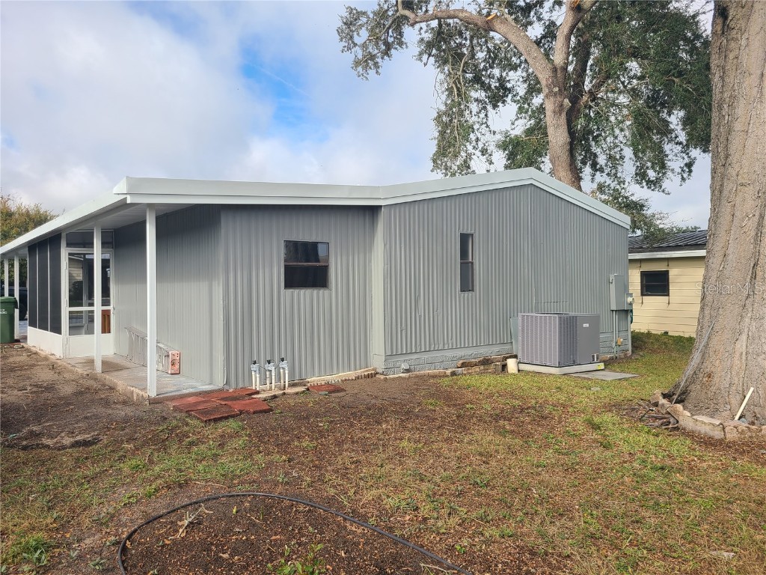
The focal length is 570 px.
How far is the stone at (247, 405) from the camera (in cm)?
622.0
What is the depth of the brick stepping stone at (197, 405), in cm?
622.3
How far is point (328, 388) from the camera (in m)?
7.23
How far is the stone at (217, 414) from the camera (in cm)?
587.4
